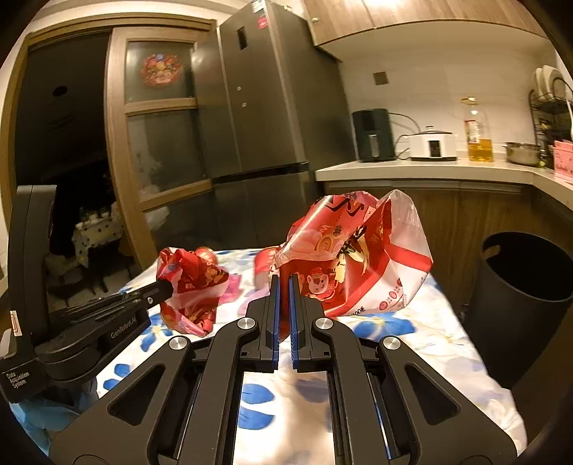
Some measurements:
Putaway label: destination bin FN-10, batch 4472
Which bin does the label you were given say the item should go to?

Bin FN-10

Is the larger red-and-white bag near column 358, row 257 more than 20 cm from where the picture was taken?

No

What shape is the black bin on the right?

It's roughly a cylinder with an open, round top.

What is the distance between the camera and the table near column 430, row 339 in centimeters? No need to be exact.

Around 21 cm

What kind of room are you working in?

I'm in a kitchen, with a fridge, a counter and a table.

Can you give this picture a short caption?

Robot gripper over a kitchen table

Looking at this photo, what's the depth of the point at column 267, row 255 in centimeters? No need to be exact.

Around 41 cm

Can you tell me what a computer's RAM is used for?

RAM temporarily holds the data and programs that a computer is currently using.

